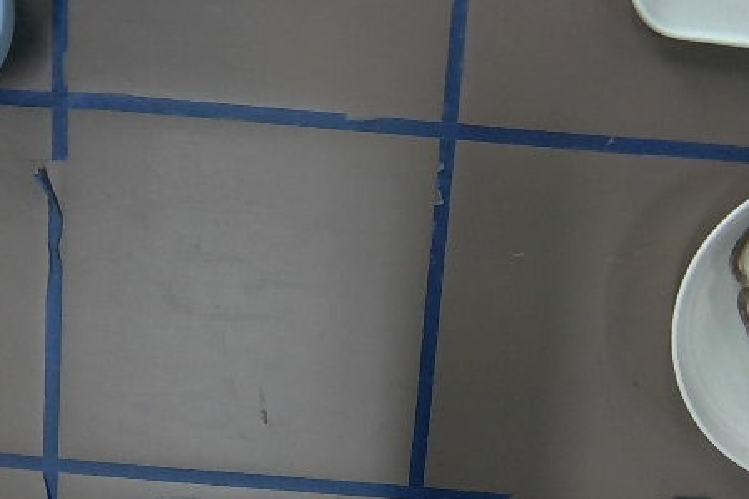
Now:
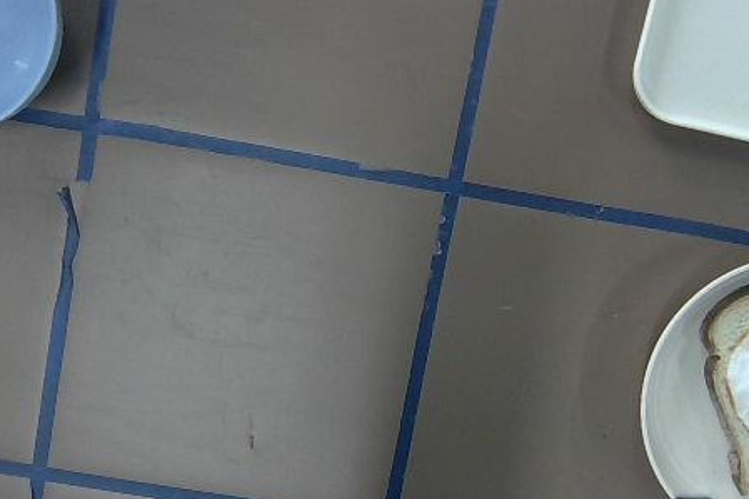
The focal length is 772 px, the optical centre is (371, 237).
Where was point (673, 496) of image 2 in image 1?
[713, 444]
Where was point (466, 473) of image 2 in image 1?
[499, 429]
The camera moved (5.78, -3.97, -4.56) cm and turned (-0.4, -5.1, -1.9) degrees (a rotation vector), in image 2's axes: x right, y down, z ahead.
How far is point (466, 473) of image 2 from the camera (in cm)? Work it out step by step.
Match in image 1: (499, 429)
Lens distortion: small
Corrected for the turn = (499, 429) rotated by (0.4, 5.1, 1.9) degrees = (564, 432)
Parallax in x = 564 − 466 = 98 px
Pixels from centre = 564 − 371 = 193 px
Depth = (focal length × move right − pixels from centre × move ahead) / parallax = (772 × 5.78 − 193 × (-4.56)) / 98 = (4462.16 − (-880.08)) / 98 = 5342.24 / 98 = 54.5 cm
